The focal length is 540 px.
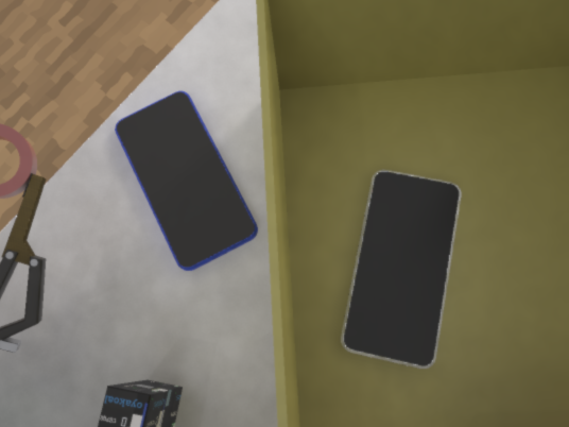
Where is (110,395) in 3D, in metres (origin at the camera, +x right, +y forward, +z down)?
(-0.105, 0.322, 0.110)

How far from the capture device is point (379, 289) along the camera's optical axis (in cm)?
40.1

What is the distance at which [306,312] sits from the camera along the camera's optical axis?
16.05 inches

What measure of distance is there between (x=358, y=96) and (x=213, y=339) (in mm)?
230

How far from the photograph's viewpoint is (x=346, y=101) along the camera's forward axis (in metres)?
0.450

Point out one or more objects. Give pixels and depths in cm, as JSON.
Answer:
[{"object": "phone", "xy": [186, 181], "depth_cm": 43.4}]

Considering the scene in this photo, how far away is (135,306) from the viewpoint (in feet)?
1.373

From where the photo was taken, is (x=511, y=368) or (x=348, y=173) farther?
(x=348, y=173)

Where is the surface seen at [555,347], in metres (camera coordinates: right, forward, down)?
(0.197, 0.392, 0.097)

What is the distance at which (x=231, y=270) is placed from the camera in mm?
422

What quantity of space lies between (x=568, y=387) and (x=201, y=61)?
0.386 metres

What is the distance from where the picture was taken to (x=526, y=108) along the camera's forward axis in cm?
44.0

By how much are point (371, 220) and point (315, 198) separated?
4.8 centimetres

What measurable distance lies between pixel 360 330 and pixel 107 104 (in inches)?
39.14

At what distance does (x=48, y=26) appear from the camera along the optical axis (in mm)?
1274

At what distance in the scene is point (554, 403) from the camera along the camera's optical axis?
0.383 meters
